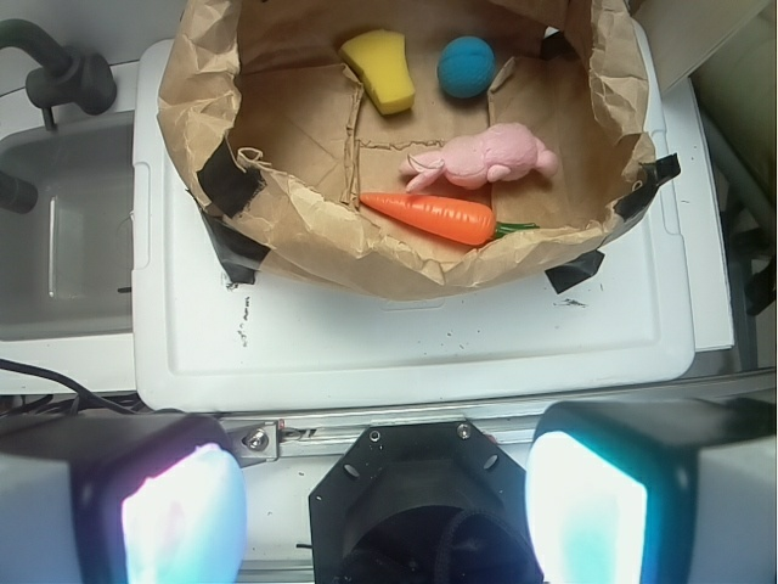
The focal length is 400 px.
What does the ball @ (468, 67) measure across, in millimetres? 42 millimetres.
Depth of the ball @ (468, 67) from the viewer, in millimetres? 271 millimetres.
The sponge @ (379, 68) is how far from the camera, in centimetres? 27.8 centimetres.
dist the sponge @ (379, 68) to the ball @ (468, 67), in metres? 0.062 metres.
